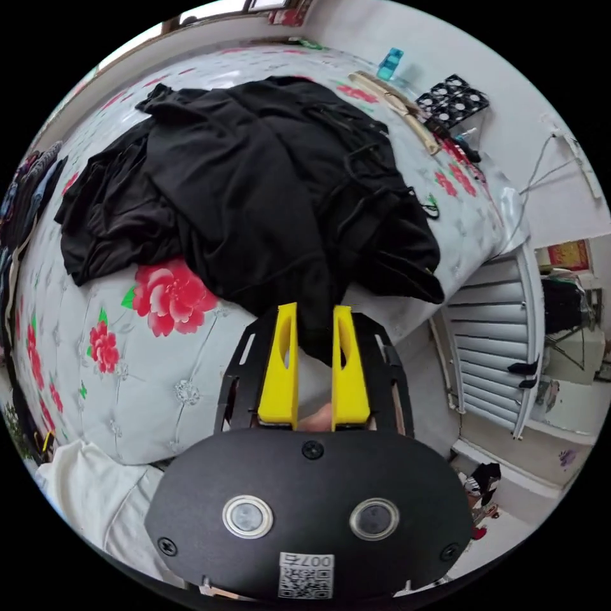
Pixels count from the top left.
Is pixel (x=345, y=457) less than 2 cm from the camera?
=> no
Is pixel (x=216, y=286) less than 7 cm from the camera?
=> no
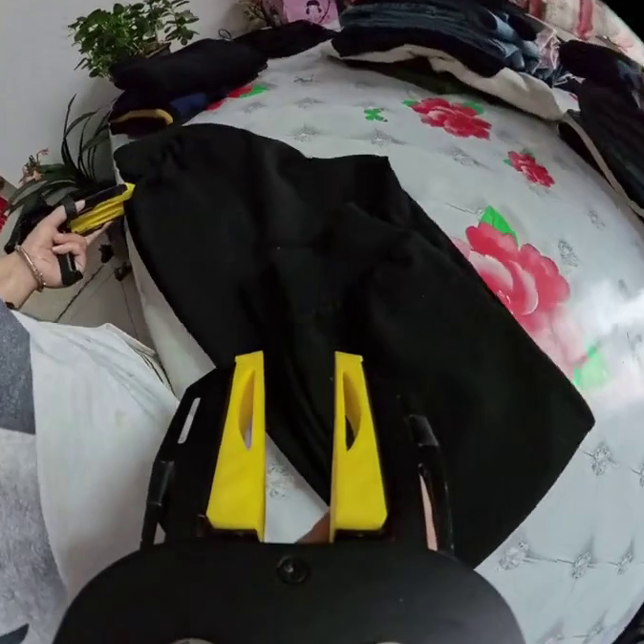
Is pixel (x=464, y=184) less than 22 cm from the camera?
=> no
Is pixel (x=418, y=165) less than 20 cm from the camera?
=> no
